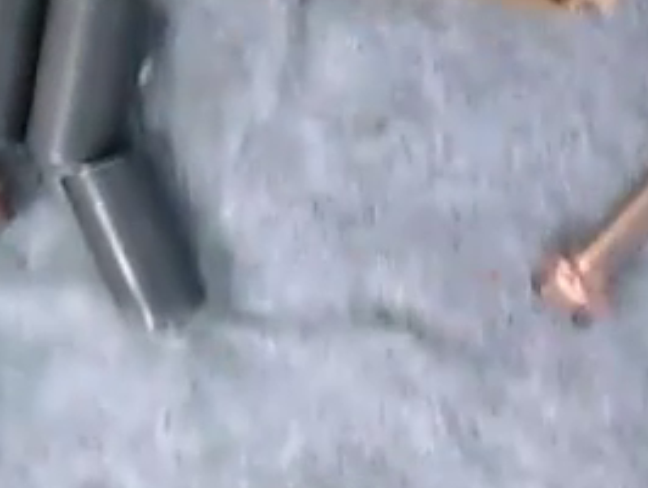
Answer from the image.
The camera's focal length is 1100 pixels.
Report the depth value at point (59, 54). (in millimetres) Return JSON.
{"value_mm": 225}
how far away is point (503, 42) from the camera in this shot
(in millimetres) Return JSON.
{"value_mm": 225}
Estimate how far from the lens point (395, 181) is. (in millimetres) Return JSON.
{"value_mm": 233}
